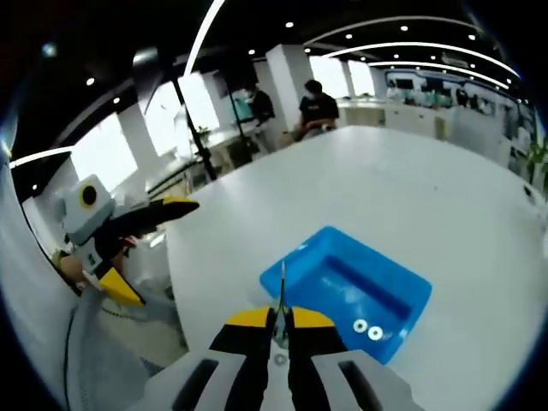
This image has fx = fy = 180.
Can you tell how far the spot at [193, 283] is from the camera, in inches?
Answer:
11.5
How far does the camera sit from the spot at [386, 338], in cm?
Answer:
14.4
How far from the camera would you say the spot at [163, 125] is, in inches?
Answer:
118.3
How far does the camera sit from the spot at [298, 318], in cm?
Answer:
8.6
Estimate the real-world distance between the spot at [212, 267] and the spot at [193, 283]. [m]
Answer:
0.049
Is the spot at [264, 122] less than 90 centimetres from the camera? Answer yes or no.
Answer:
no
